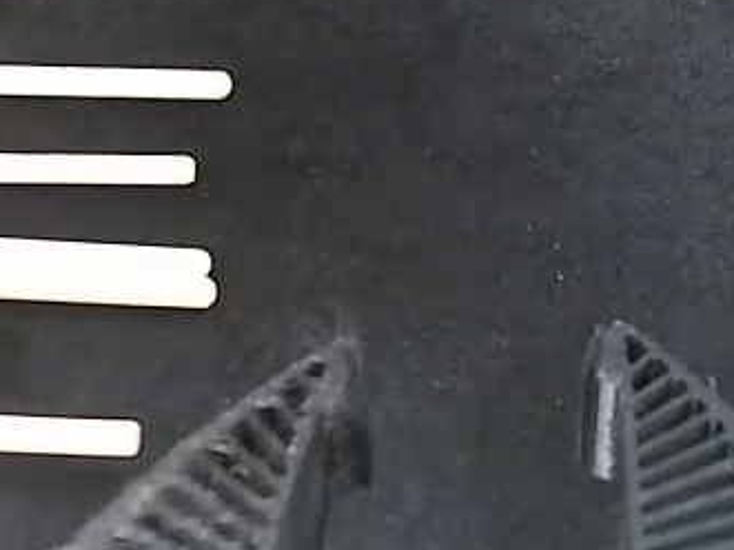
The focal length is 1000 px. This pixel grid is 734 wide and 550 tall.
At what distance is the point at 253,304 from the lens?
19.0 centimetres

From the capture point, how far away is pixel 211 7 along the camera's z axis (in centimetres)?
21.2

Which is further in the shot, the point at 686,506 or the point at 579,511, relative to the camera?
the point at 579,511

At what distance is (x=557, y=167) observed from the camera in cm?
20.0

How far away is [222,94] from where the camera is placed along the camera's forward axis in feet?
0.67

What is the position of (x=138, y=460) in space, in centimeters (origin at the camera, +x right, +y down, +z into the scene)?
(-3.9, 3.2, 18.0)

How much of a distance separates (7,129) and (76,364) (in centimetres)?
5.0

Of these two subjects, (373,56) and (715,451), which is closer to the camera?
(715,451)

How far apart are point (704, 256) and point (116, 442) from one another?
11.5 centimetres

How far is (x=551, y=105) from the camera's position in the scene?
205 millimetres

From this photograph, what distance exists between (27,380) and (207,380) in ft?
0.10

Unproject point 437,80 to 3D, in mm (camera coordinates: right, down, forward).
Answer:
(15, -40, 207)

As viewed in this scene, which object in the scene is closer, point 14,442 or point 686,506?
point 686,506

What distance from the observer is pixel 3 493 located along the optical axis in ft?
0.59

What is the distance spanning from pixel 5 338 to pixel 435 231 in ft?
0.27

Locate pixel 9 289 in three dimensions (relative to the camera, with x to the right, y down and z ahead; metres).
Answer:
(-0.065, 0.002, 0.190)

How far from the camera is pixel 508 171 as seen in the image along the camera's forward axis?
0.20 metres

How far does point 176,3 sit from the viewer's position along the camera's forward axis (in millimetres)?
212

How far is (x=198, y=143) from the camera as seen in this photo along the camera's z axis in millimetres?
201

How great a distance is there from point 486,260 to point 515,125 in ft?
0.10

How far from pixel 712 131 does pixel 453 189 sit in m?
0.06
